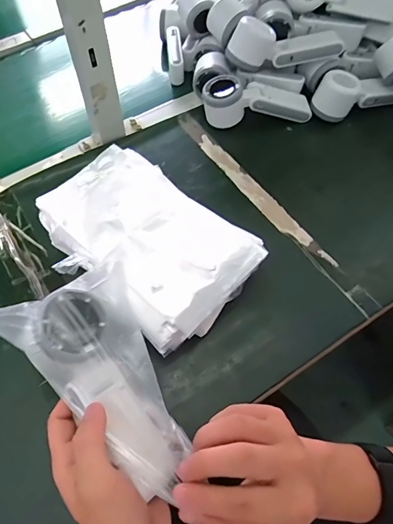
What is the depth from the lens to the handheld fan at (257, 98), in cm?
58.8
